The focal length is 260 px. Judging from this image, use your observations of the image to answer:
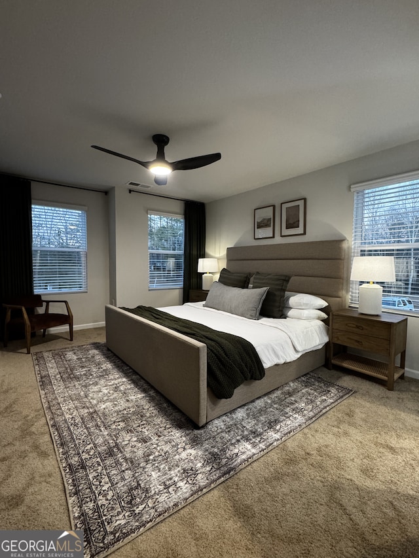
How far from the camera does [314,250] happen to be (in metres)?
3.60

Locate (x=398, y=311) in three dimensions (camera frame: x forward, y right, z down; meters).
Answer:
(2.98, 2.15, 0.36)

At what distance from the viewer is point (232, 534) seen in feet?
4.00

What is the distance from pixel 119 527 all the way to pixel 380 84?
3.16m

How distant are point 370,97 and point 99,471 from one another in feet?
10.7

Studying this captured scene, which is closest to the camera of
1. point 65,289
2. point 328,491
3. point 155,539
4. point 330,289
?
point 155,539

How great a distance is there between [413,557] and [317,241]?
3.06 meters

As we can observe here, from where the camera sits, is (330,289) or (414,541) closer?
(414,541)

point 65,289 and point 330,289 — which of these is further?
point 65,289

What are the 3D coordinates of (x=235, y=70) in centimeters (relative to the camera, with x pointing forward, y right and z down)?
(179, 18, -142)

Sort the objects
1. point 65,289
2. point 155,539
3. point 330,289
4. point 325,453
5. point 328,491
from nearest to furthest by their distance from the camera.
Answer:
point 155,539, point 328,491, point 325,453, point 330,289, point 65,289

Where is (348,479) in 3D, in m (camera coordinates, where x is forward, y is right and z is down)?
(1.54, 0.82, 1.17)

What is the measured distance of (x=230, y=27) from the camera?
147 cm

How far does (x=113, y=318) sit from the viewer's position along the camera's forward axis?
339 centimetres

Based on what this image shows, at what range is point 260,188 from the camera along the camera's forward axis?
4516 millimetres

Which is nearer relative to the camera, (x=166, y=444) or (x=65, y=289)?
(x=166, y=444)

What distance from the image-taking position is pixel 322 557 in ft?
3.69

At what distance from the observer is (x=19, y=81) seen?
1907 millimetres

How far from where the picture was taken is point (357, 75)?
1.83m

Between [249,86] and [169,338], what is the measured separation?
2059 millimetres

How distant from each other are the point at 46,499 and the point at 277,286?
2834 millimetres

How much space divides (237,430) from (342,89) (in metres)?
2.68

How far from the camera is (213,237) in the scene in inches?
218
